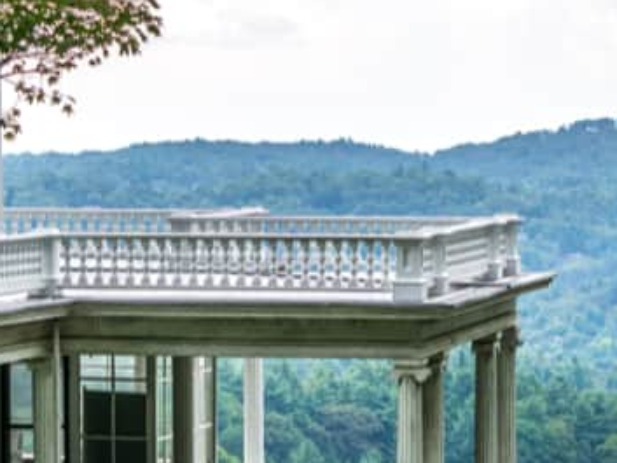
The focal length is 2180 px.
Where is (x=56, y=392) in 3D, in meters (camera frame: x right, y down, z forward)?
(-2.80, 1.79, 24.28)

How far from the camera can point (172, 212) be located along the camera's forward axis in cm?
3025

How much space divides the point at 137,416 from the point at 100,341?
4868mm

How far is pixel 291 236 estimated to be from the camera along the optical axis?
23.8m

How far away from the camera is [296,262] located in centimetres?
2391

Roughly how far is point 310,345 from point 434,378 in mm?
1646

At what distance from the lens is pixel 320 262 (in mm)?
23889

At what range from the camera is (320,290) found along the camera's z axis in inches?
933

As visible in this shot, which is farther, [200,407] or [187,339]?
[200,407]

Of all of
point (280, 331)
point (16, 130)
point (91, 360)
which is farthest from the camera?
point (91, 360)

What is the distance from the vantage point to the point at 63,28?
16933mm

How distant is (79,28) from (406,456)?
26.5ft

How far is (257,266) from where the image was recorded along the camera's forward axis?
2390 cm

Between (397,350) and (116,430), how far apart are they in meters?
6.78

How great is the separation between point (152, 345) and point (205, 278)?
93 cm

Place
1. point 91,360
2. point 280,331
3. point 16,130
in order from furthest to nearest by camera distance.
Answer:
point 91,360 → point 280,331 → point 16,130

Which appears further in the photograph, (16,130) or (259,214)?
(259,214)

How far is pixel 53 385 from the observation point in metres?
24.2

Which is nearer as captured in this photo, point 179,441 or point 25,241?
point 25,241

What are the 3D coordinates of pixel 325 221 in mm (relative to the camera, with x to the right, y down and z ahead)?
(239, -143, 29783)

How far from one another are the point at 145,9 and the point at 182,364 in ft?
38.9

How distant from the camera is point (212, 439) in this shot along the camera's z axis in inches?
1190

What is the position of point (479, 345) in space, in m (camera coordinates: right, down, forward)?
(2.14, 1.42, 27.23)
